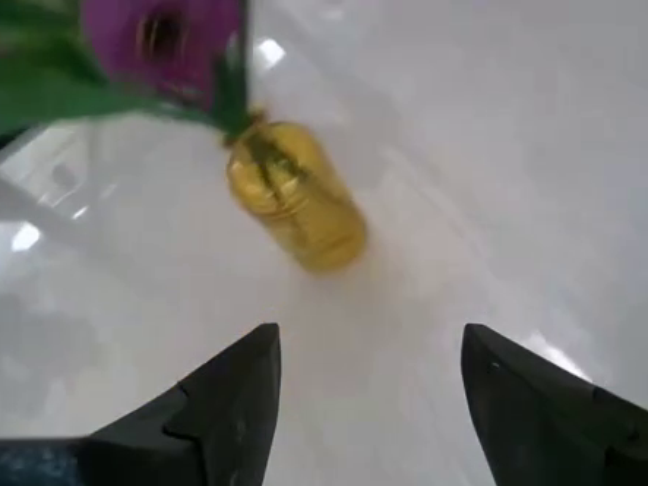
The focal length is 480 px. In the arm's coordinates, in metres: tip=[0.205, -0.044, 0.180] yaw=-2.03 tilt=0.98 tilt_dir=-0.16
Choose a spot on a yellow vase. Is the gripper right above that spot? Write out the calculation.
Yellow vase: at (293, 191)
Spot straight below the gripper: (486, 467)
Error right in the image ≈ -0.074 m
Error up in the image ≈ 0.142 m
Image right, in the arm's axes = (cos(yaw), sin(yaw)) = (cos(-2.03), sin(-2.03)) = (-0.443, -0.896)
Image up, in the arm's axes = (-sin(yaw), cos(yaw)) = (0.896, -0.443)
Move = error right × image right + error up × image up = -0.074 × (-0.443, -0.896) + 0.142 × (0.896, -0.443) = (0.160, 0.003) m
New position = tip + move = (0.205, -0.044) + (0.160, 0.003) = (0.365, -0.041) m
Distance to move = √(0.160² + 0.003²) = 0.160 m
Lined up (within 0.02 m)? 0.160 ≥ 0.02, so no
